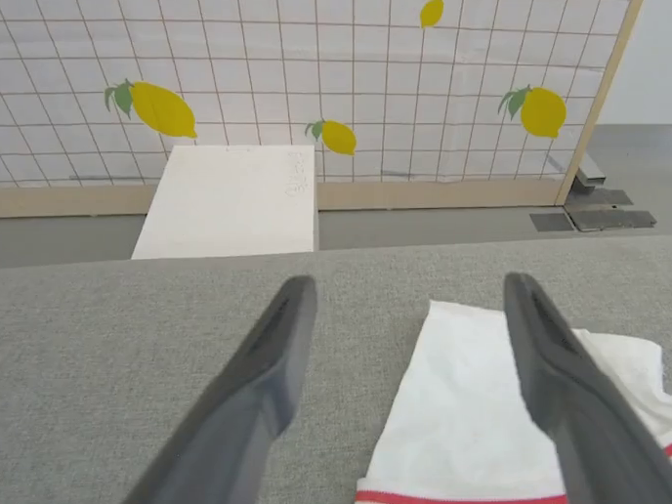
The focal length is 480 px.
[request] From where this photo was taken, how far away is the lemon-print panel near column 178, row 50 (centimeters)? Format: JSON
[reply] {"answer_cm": 67.8}
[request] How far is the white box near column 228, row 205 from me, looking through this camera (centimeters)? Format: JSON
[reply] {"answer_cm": 69.0}
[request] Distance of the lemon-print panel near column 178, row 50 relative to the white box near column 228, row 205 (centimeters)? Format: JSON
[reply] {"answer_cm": 22.2}
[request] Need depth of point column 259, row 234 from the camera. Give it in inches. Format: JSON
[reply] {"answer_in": 25.3}
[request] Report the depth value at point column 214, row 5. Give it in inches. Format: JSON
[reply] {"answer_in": 25.0}
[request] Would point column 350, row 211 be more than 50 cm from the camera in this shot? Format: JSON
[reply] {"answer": true}
